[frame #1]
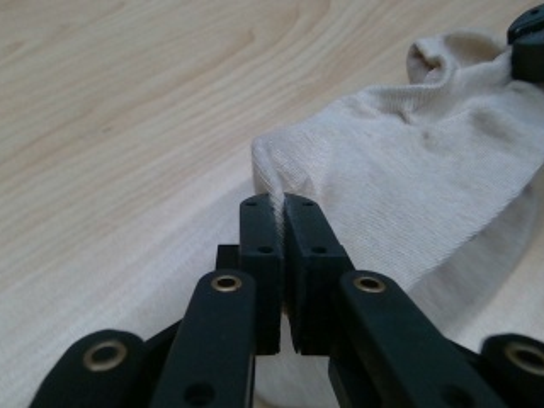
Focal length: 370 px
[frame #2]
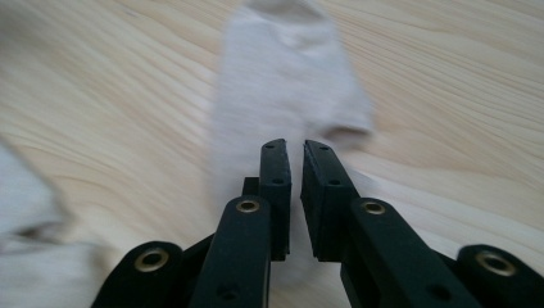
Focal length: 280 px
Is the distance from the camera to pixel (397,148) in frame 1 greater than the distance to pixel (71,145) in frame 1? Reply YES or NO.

NO

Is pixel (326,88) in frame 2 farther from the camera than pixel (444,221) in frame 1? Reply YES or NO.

YES

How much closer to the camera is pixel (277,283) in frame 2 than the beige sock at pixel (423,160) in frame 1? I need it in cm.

3.2 cm

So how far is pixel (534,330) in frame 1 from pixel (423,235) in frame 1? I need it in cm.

8.8 cm

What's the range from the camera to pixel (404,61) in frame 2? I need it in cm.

17.7 cm

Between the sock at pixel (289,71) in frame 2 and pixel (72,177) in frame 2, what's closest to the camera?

pixel (72,177) in frame 2

